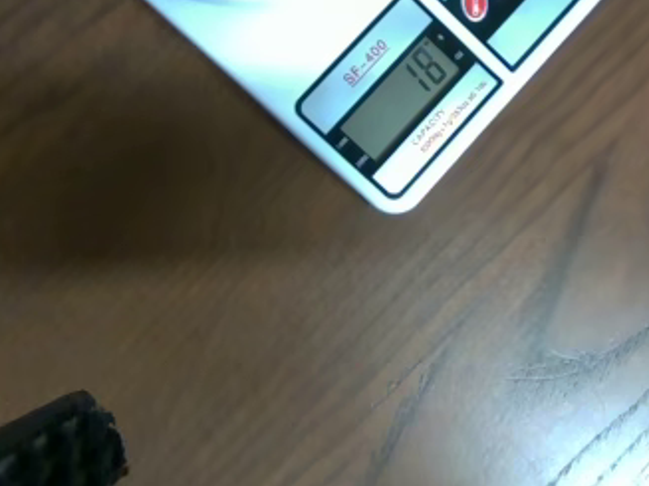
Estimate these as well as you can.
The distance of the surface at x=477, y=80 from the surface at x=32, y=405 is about 22.2 centimeters.
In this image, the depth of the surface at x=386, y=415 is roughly 27.0 centimeters.
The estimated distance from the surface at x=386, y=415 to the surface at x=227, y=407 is 6.5 centimeters.
